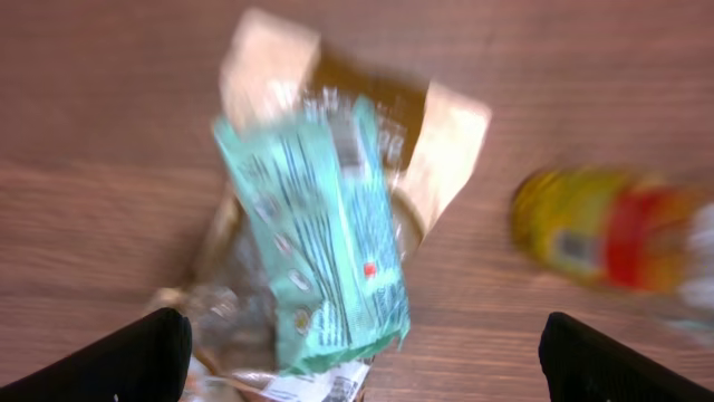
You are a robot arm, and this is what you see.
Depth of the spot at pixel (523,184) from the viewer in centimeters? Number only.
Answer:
23.0
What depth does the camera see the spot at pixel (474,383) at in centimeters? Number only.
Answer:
23.8
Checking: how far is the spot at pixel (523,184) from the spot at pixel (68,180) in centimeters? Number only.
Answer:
27.5
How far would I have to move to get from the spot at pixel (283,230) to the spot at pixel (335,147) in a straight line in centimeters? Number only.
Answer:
4.7
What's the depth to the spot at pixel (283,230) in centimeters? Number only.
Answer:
16.1
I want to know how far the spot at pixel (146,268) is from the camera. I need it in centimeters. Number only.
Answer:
21.6
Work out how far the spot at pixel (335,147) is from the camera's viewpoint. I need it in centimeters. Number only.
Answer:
17.5
